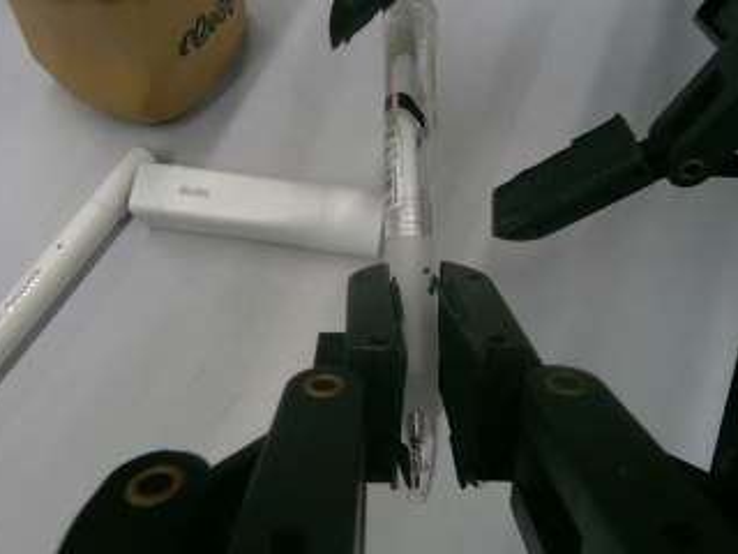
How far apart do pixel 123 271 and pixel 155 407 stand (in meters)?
0.05

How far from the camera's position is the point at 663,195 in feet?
0.70

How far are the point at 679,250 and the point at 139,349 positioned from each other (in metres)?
0.21

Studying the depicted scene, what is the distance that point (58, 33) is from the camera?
0.16 m

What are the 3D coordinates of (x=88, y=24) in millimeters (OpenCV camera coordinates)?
(-87, -78, 153)

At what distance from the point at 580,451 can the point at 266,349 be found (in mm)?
138

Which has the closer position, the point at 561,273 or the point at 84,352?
the point at 84,352

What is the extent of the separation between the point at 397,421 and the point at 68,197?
17.3cm

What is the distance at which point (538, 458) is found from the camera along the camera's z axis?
0.07 meters

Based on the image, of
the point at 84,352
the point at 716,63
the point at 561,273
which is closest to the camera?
the point at 716,63

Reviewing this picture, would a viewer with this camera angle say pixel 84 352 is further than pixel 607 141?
Yes

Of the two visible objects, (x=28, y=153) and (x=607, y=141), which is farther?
(x=28, y=153)

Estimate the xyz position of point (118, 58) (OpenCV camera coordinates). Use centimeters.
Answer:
(-8.3, -7.3, 16.5)

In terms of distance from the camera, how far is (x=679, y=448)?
7.25 inches

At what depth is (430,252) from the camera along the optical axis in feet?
0.32

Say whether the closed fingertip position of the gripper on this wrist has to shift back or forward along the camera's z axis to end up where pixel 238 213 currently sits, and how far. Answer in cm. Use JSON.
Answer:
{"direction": "forward", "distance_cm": 5.9}

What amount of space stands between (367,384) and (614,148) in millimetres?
93

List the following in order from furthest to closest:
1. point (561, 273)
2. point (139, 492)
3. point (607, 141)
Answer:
point (561, 273) → point (607, 141) → point (139, 492)

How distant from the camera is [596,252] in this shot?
20.3 cm

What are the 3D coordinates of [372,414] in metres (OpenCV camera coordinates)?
(0.001, 0.021, 0.077)

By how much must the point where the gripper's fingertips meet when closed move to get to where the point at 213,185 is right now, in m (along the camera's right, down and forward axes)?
(-0.063, -0.040, 0.061)

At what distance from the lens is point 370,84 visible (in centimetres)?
21.6

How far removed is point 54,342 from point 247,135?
106 mm

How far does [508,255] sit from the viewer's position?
19.9 cm

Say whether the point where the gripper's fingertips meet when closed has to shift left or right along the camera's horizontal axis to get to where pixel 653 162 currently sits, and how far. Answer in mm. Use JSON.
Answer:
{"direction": "right", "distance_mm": 60}

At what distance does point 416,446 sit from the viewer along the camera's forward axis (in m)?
0.09

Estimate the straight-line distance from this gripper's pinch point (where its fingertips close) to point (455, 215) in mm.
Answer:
98
